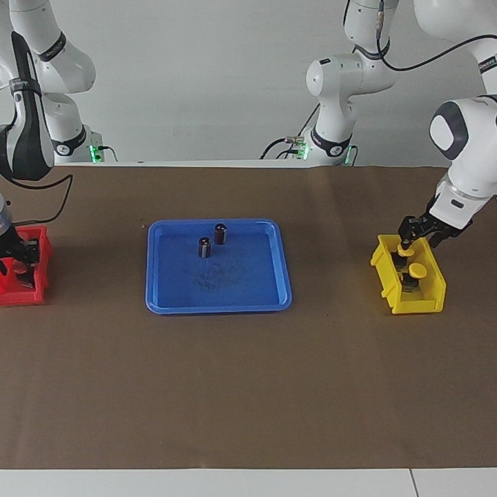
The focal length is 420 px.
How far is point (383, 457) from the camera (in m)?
0.795
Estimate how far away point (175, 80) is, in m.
1.704
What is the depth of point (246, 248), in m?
1.075
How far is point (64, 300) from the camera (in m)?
0.982
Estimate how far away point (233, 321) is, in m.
0.961
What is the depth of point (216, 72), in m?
1.691
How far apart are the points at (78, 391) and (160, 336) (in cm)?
20.2
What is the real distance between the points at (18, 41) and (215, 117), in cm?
120.9
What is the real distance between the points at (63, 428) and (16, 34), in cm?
72.8
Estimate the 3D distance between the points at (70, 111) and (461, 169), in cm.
98.4
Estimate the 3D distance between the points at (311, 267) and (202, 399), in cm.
42.1
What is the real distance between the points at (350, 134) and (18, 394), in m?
1.127
